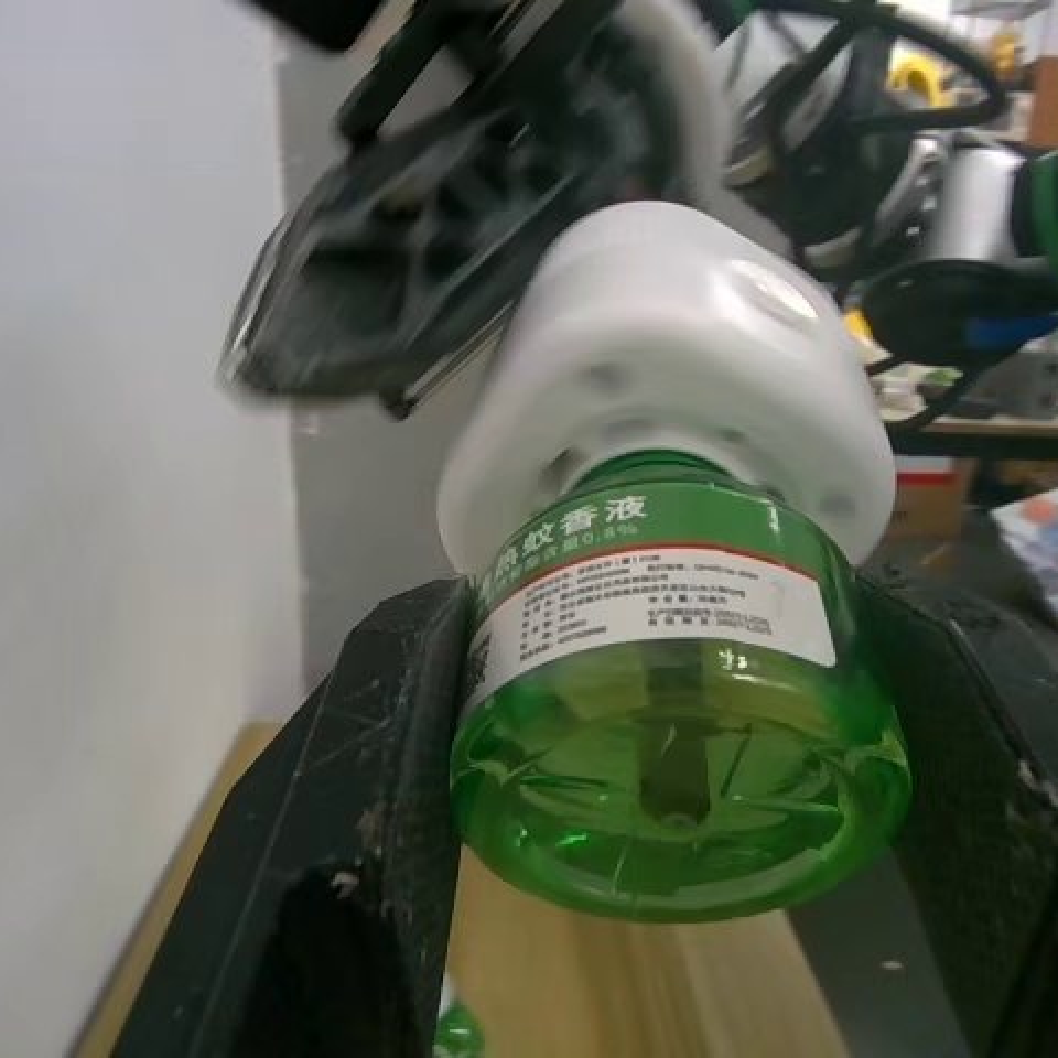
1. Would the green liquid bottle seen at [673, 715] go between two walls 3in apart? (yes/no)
yes
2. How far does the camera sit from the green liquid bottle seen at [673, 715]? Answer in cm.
6.7
